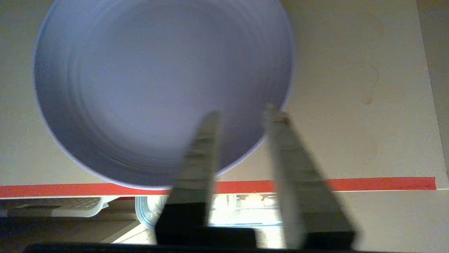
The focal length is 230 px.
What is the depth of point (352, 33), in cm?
20.3
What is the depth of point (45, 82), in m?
0.18
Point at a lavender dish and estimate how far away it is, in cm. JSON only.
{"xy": [157, 88], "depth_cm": 19.7}
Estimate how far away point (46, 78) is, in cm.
17.7
